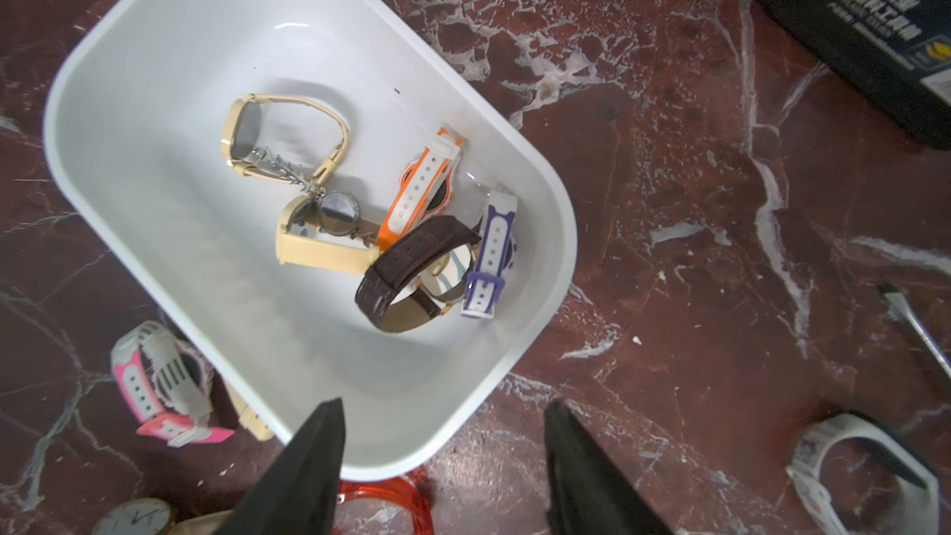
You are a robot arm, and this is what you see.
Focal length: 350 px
Which horizontal and vertical shift centers the end effector on the shallow white tub at pixel [108, 50] in mm? Just the number. Count left and down as positive.
Answer:
(168, -79)
side-to-side offset of the brown-strap watch at pixel [409, 274] from fingertips
Answer in mm. Just the number. Positive means left.
Answer:
15
At what distance from the camera does the shallow white tub at pixel [108, 50] appear in mm? Just the number.
Answer:
178
